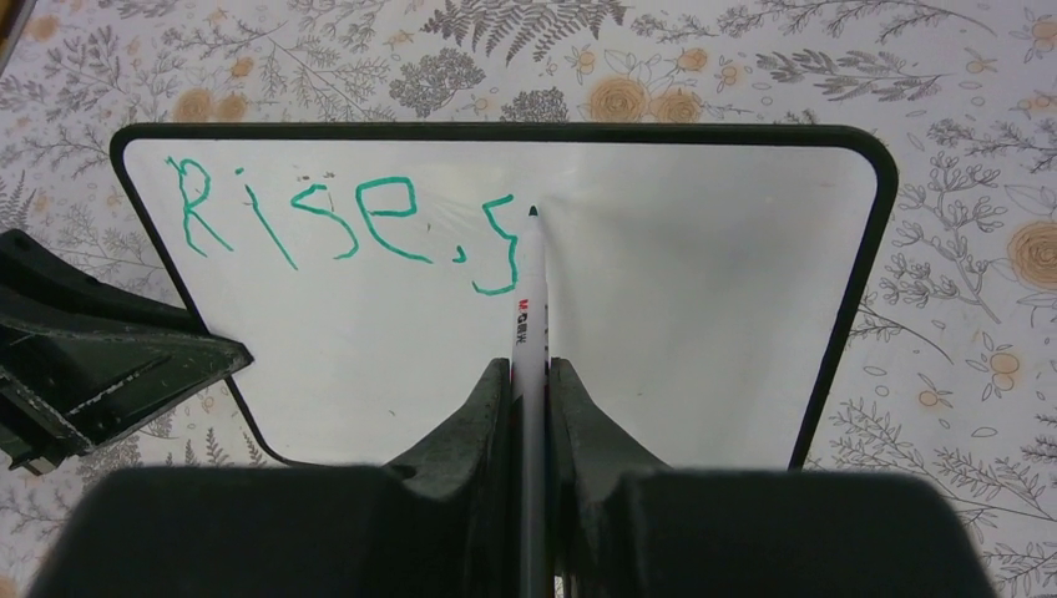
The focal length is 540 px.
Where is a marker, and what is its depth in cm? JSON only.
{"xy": [530, 358], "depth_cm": 13.6}
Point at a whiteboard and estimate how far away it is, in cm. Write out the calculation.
Position in the image: (332, 229)
Endpoints: (181, 293), (857, 297)
Span in the image = sqrt((857 - 181)**2 + (297 - 293)**2) = 676 px
True span ~ 29.9 cm
Distance from the camera = focal length * true span / span in the image = 540 * 29.9 / 676 = 23.9 cm
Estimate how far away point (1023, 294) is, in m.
0.288
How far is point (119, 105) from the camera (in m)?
0.476
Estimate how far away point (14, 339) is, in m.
0.238
